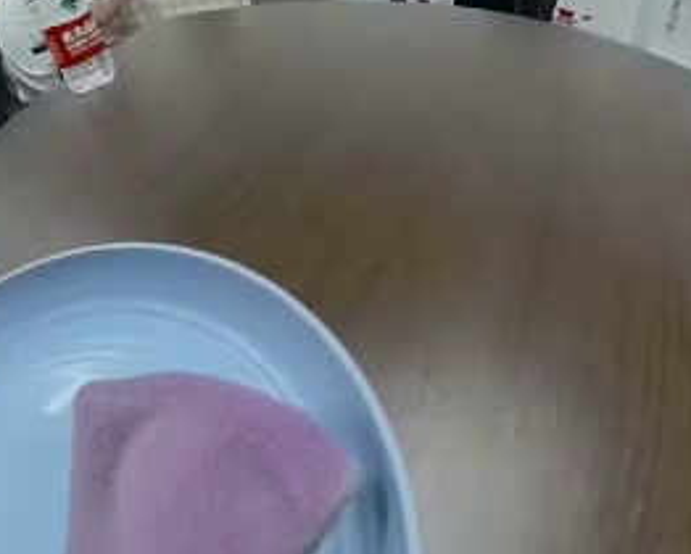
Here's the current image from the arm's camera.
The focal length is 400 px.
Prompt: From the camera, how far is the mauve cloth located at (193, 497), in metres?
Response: Around 0.080 m

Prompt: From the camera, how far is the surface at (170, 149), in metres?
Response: Around 0.291 m

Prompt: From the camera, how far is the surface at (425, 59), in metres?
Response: Around 0.378 m

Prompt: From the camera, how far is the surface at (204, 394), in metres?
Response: Around 0.095 m

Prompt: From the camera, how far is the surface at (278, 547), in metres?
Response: Around 0.083 m

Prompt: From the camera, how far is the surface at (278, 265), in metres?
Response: Around 0.197 m

